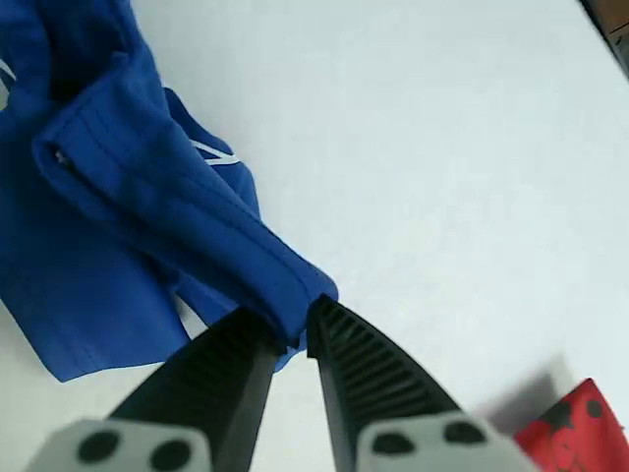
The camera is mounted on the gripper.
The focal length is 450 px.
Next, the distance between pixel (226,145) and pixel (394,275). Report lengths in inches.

I get 4.9 in.

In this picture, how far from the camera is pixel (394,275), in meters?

0.272 m or so.

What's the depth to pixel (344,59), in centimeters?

It's about 27.7 cm away.

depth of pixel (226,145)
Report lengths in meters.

The camera is 0.235 m from pixel (226,145).

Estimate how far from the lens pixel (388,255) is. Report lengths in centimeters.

Roughly 27.2 cm from the viewpoint.

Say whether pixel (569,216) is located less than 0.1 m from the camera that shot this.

nope

